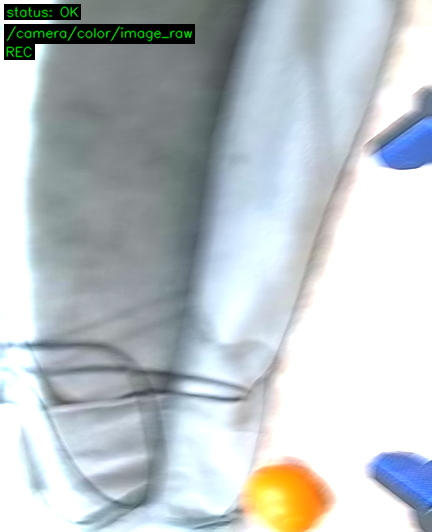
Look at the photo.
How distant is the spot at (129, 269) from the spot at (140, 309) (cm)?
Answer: 3.7
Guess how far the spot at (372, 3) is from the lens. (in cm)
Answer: 17.8
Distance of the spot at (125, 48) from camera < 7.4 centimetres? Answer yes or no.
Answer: no
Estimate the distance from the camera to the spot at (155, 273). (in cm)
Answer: 26.2
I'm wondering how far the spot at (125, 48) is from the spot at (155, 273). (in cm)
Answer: 15.1
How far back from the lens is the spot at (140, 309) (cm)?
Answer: 26.7
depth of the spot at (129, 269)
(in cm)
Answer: 24.5
